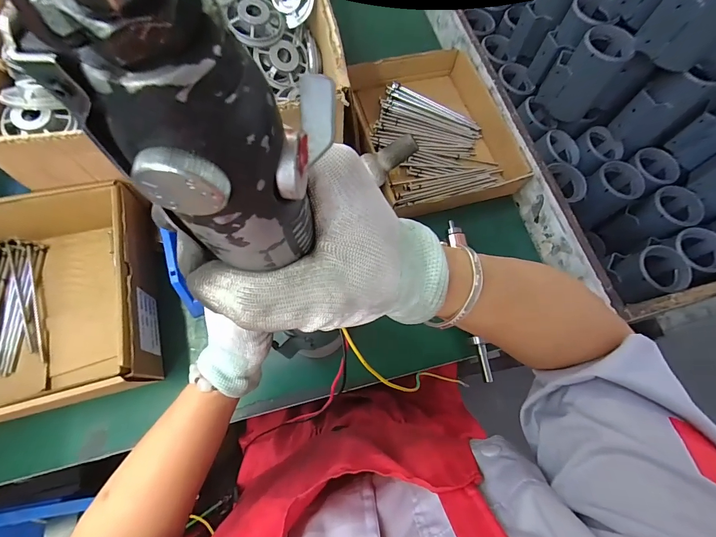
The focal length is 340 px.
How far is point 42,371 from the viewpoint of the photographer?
1.414 ft

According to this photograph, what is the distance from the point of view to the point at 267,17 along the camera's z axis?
46.2 cm

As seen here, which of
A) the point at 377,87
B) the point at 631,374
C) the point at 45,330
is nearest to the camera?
the point at 631,374

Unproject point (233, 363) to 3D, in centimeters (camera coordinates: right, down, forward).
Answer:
(-10.0, 7.6, 27.2)

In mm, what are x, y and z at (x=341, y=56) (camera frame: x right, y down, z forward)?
(-22, -280, 451)

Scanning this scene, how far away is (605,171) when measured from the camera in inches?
24.14

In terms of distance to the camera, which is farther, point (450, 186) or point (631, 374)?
point (450, 186)

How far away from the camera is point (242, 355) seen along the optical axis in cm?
26.6

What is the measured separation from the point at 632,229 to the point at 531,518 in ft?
2.106

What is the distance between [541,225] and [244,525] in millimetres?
558

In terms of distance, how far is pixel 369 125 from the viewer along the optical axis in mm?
627

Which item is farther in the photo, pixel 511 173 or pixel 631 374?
pixel 511 173

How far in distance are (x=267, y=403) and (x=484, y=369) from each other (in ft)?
0.982

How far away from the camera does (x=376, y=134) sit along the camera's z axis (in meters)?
0.613

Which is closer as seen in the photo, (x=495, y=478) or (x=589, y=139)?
(x=495, y=478)

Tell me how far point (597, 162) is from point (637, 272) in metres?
0.214

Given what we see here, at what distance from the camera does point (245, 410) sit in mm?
457

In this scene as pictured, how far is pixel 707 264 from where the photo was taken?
0.578 m

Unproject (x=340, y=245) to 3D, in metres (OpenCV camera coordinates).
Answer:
(-0.007, -0.009, 0.135)

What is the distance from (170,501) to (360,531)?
15.9cm

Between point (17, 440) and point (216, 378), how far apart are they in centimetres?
36.6

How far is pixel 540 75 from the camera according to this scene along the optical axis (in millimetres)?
656

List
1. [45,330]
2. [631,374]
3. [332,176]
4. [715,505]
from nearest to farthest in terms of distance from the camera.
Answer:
[332,176]
[715,505]
[631,374]
[45,330]
